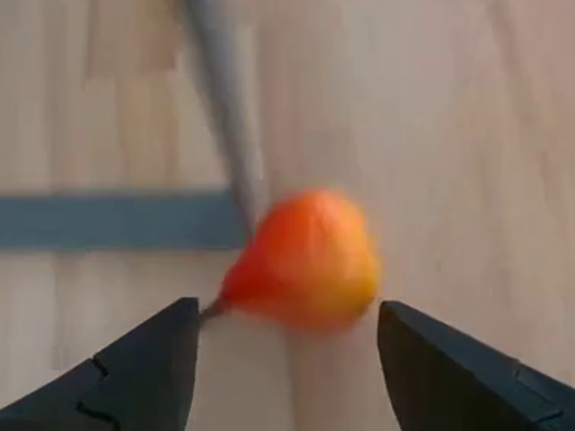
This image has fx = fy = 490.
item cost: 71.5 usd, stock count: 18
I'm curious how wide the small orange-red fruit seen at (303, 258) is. 3.4 cm.
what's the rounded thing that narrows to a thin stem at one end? it looks like a pear, probably a toy or fake one.
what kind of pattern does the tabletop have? light wood grain in planks
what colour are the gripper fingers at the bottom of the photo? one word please black
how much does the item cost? the item costs 71.5 usd.
